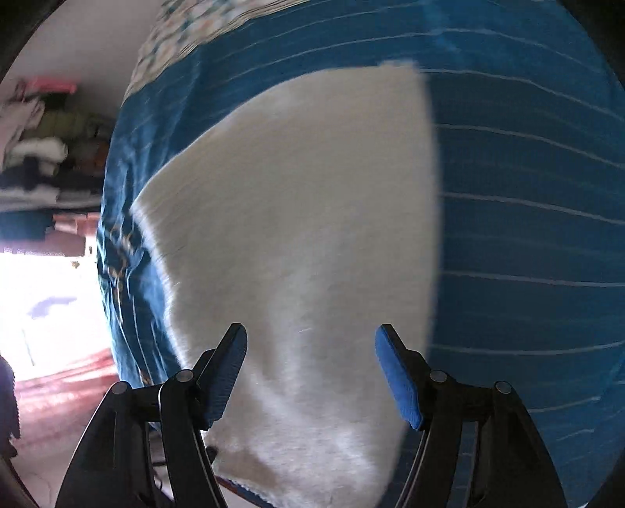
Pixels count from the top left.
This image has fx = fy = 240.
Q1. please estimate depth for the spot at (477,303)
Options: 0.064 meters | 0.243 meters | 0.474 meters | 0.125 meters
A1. 0.125 meters

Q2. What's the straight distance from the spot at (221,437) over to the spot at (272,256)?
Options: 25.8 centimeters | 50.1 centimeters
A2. 25.8 centimeters

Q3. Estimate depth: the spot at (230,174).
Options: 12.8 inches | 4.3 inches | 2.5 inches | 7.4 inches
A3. 7.4 inches

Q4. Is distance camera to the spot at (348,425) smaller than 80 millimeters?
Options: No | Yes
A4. No

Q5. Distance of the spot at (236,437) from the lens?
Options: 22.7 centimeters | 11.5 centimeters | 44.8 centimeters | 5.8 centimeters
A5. 22.7 centimeters

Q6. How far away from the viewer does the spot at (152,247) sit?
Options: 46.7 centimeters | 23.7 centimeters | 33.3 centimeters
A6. 23.7 centimeters

